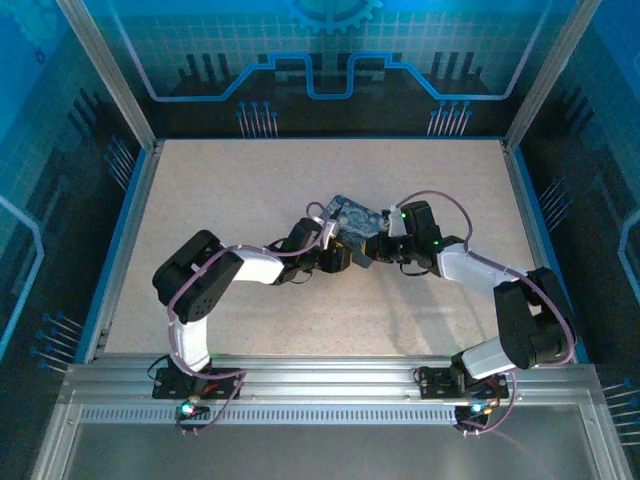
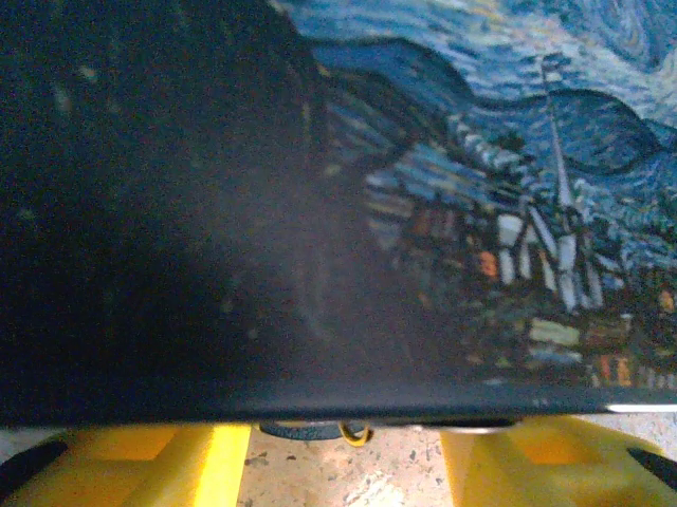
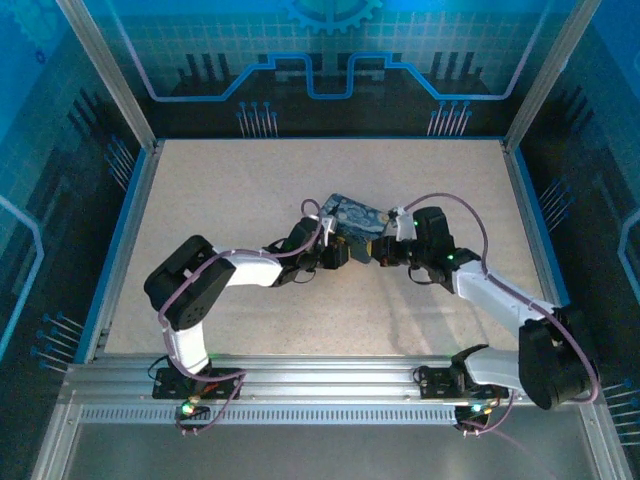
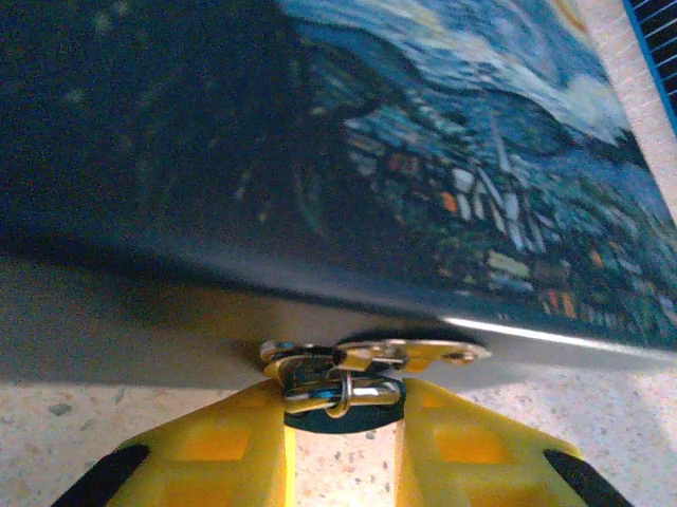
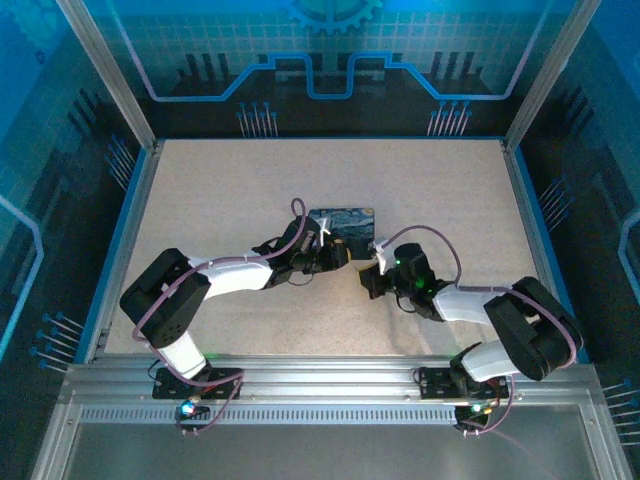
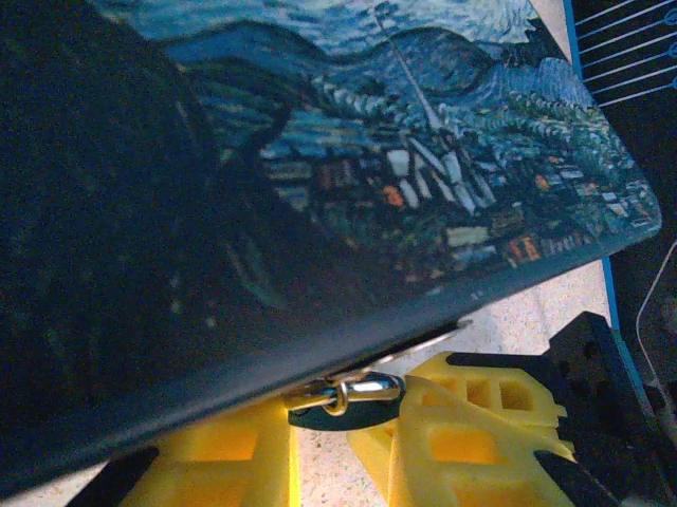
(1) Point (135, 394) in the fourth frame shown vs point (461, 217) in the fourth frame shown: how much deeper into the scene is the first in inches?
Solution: 1.3 inches
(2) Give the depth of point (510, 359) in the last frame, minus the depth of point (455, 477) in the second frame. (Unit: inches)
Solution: 2.4 inches
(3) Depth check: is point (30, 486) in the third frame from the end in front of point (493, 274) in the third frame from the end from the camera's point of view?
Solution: no
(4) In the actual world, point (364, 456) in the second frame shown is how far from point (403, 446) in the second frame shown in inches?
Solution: 0.5 inches
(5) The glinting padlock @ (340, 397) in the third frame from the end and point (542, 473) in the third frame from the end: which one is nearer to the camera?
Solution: point (542, 473) in the third frame from the end
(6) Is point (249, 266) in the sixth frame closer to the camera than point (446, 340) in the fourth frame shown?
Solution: yes
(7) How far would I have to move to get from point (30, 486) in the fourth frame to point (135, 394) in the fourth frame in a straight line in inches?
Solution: 1.1 inches
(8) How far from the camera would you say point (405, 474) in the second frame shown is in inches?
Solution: 4.5 inches
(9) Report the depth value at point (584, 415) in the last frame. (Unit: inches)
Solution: 5.1 inches
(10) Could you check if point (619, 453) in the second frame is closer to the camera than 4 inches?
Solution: yes
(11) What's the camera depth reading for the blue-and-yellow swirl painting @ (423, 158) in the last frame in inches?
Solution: 2.8 inches
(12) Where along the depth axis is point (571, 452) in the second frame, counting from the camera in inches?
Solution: 2.6 inches
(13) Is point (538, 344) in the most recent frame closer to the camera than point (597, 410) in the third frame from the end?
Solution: no
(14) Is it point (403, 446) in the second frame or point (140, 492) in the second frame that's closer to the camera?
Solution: point (140, 492) in the second frame
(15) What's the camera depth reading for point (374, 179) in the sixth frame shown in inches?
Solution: 2.6 inches
